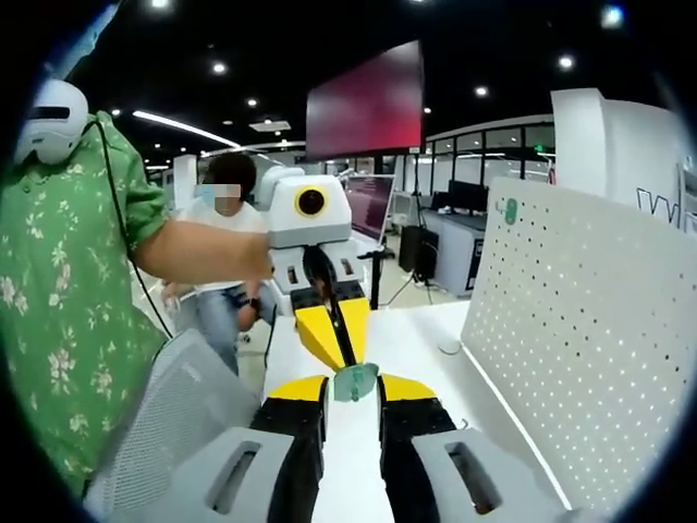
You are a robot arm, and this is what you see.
Checking: how far is the spot at x=475, y=248 from my camera right now, in metres?
Answer: 2.0 m.
Which has the lower depth value, the white tabletop seen at x=408, y=337 or the hook assembly seen at x=355, y=381?
Answer: The hook assembly.
Which of these two is further from the camera: the spot at x=485, y=312, the spot at x=450, y=247?
Answer: The spot at x=450, y=247.
